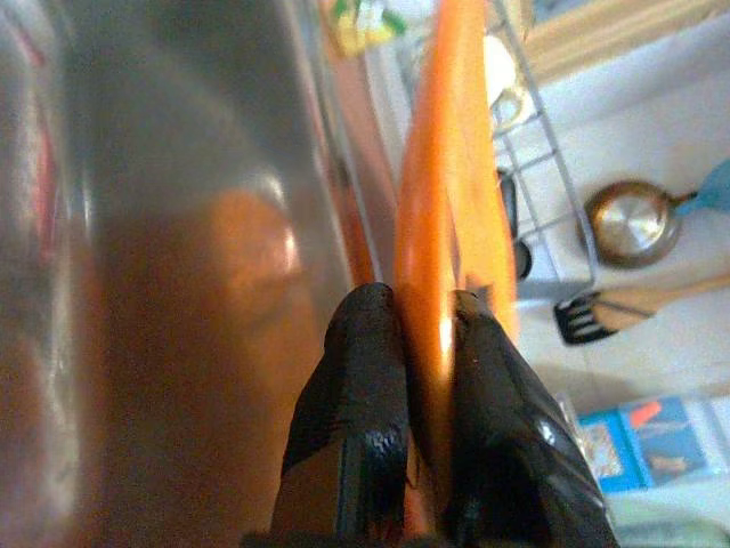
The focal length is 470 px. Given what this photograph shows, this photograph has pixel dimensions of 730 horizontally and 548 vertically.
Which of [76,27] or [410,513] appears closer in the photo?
[410,513]

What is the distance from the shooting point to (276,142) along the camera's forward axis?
22.0 centimetres

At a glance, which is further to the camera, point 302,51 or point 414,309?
point 302,51

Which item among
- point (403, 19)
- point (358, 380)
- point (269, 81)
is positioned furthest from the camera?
point (403, 19)

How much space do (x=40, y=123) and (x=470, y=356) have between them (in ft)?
0.90

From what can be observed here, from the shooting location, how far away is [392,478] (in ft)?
0.20

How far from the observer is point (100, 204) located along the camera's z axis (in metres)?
0.24

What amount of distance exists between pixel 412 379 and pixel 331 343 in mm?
14

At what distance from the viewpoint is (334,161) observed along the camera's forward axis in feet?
0.71

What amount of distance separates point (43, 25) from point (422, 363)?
294 mm

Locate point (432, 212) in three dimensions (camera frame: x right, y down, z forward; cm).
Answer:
(1.1, -1.0, 7.8)

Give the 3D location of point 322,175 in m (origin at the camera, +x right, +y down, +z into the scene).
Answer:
(-0.021, -0.046, 0.214)

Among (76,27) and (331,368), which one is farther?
(76,27)

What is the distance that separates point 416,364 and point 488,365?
0.46 inches

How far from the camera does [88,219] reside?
0.782 feet

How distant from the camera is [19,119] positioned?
0.780ft

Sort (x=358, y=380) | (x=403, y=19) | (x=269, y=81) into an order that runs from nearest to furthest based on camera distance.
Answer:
(x=358, y=380) → (x=269, y=81) → (x=403, y=19)

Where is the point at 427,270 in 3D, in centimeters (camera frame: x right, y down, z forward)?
(1.0, -0.1, 7.6)

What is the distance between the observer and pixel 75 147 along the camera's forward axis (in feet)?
0.81

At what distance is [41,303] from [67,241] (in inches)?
1.32

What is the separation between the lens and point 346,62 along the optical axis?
1.060 feet

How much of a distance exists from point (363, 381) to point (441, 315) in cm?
1.7

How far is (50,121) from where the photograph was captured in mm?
246
